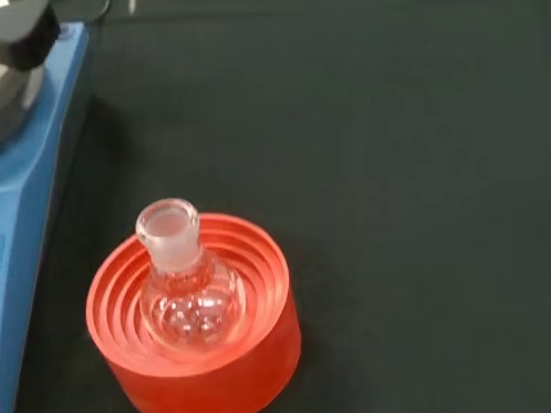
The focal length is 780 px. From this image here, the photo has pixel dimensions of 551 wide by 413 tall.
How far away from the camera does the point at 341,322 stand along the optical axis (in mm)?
391

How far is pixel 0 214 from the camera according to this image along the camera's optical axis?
395 mm

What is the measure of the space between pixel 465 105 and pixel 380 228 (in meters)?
0.112

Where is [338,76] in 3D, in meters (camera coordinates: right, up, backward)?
(0.042, 0.086, -0.522)

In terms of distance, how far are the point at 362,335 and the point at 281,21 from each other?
27.4cm

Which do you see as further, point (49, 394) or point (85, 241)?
point (85, 241)

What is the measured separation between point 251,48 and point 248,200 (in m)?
0.146

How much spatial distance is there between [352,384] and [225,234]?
9.5 cm

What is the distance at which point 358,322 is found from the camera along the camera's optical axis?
1.279 ft

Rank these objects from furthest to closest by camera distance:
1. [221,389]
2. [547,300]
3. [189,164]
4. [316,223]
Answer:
1. [189,164]
2. [316,223]
3. [547,300]
4. [221,389]

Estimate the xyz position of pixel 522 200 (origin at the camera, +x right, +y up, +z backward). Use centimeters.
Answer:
(13.6, 0.3, -43.0)

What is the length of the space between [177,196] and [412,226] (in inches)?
5.48

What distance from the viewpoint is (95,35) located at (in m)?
0.588

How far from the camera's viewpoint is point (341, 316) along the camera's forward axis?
1.293ft

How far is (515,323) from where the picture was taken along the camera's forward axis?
0.378 metres

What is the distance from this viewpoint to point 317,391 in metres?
0.367

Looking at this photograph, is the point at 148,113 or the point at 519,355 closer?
the point at 519,355

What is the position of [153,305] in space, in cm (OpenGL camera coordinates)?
(-5.5, -4.5, -35.4)

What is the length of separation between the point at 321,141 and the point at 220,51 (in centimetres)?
12.0

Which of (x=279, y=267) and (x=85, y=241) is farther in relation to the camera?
(x=85, y=241)

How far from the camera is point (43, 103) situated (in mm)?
452

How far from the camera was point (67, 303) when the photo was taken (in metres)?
0.422

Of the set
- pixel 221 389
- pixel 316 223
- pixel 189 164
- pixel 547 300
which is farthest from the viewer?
pixel 189 164
